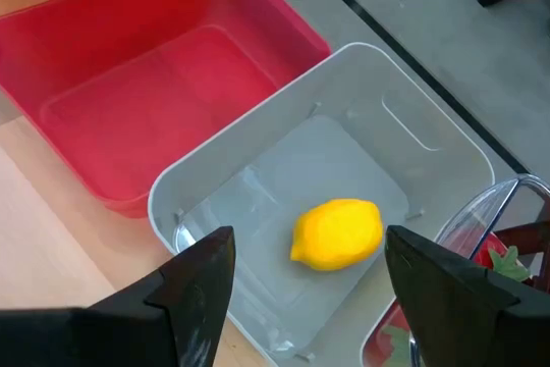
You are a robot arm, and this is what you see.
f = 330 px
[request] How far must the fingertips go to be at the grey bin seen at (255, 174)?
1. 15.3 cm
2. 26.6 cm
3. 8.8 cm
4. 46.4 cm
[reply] 1.
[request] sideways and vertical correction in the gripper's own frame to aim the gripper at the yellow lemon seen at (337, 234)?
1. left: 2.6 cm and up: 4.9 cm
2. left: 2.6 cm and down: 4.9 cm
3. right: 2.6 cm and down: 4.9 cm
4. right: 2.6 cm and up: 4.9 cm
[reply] 3.
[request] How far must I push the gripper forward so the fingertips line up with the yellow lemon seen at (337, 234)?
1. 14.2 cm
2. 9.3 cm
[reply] 2.
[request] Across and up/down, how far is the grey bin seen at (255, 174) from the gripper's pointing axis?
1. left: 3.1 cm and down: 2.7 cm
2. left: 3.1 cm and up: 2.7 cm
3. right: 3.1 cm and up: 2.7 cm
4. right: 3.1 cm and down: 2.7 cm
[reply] 1.
